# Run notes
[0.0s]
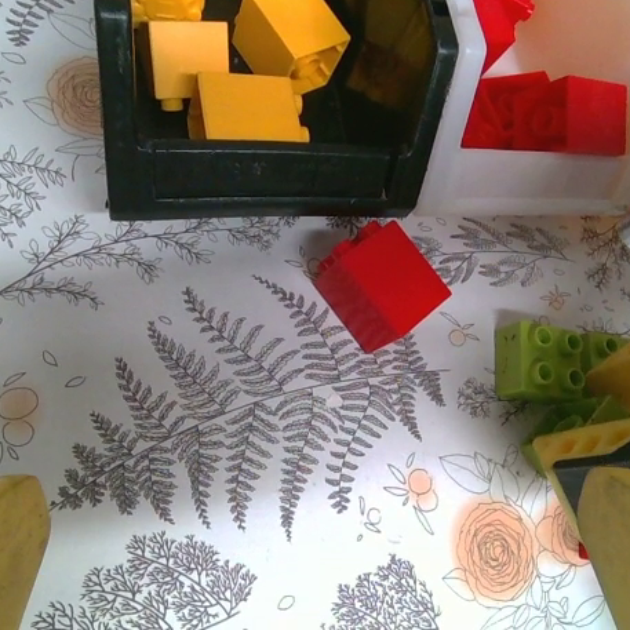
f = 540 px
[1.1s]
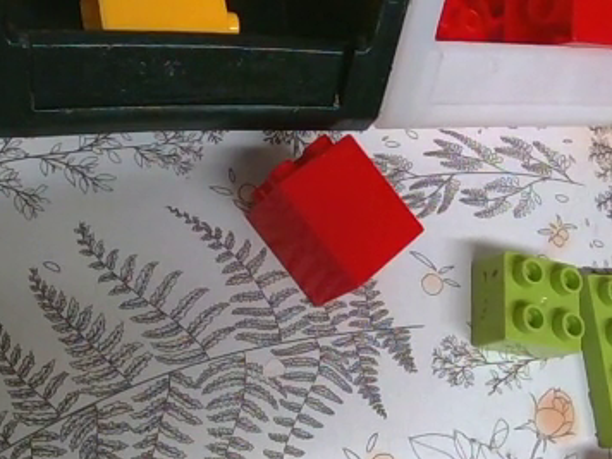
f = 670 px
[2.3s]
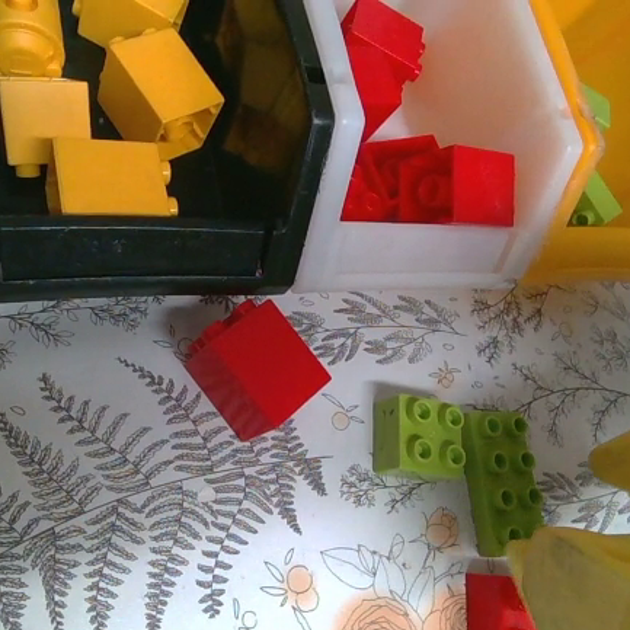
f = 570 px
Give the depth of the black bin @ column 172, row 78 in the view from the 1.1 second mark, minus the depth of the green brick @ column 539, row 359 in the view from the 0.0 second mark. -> -4.7 centimeters
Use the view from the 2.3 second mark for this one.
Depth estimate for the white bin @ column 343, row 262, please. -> 21.9 centimeters
